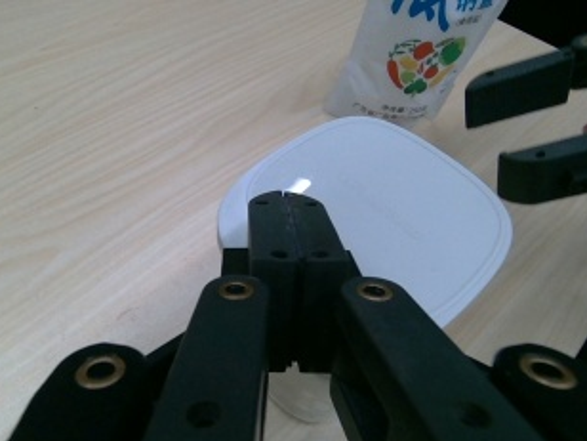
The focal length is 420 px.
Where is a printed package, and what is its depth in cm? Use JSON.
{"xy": [420, 35], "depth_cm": 25.4}
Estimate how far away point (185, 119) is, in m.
0.31
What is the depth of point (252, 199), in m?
0.11
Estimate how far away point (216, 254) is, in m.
0.25
